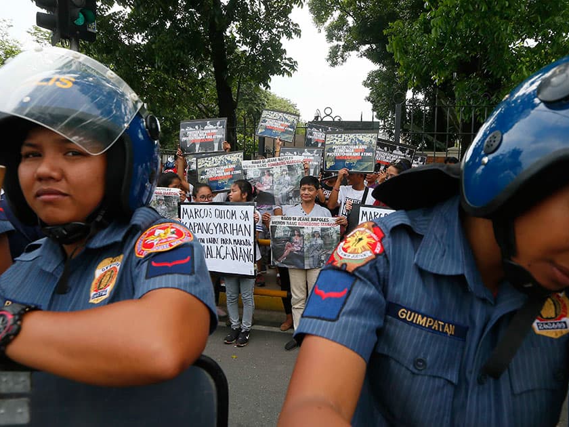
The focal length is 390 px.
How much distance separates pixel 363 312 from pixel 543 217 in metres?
0.51

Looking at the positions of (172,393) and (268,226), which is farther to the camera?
(268,226)

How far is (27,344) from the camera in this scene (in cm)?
96

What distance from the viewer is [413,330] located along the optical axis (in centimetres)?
110

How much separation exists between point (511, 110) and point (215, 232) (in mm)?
4418

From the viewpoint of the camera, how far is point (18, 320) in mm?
980

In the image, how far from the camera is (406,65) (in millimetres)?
8307

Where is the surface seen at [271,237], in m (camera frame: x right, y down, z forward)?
(-0.16, 0.30, 4.96)

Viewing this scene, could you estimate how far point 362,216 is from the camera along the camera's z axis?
4.59 metres

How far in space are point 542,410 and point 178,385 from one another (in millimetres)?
1034

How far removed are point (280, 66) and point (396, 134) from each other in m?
5.72

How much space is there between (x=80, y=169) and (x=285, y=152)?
5329 mm

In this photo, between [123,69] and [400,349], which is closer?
[400,349]

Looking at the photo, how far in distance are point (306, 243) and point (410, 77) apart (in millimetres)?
6082

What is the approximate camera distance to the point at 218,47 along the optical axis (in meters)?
11.5

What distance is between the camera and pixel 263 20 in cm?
1147

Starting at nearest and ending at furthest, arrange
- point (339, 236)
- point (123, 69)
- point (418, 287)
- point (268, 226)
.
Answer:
point (418, 287) < point (339, 236) < point (268, 226) < point (123, 69)

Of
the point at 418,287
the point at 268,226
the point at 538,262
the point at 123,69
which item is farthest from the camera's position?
the point at 123,69

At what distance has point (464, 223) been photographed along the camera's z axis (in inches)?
48.1

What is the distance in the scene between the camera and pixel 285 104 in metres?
58.3

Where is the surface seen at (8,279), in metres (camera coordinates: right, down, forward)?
(-1.00, 0.24, 1.49)

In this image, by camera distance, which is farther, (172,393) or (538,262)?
(172,393)

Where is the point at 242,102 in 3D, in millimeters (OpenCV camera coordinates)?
(-2614, -6925, 24712)
